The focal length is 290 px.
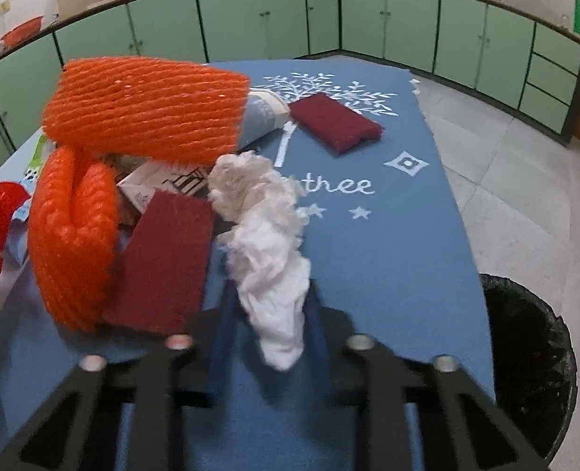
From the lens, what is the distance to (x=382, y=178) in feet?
0.609

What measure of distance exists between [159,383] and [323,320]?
58 millimetres

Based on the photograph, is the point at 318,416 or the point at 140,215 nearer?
the point at 318,416

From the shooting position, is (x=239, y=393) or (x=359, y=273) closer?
(x=239, y=393)

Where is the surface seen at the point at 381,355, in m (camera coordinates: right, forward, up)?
(0.027, 0.076, -0.035)

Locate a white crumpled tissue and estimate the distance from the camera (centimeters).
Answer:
(269, 240), 10.9 centimeters

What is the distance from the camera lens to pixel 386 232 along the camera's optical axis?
6.05 inches

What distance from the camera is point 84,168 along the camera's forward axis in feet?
0.415

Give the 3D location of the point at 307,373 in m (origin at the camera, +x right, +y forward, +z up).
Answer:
(0.008, 0.106, -0.055)

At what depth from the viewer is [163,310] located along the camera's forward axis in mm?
110

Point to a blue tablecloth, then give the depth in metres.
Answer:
(400, 250), 0.145 metres

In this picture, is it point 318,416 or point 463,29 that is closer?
point 318,416

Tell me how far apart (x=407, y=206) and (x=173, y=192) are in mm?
141

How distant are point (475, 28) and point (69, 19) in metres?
2.482

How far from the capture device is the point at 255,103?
0.675 ft

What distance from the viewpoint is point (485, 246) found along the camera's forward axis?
30.04 inches

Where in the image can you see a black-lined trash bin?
(527, 362)

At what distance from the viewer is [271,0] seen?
1516mm

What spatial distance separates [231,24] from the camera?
1.469m

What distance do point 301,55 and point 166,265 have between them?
238.9cm
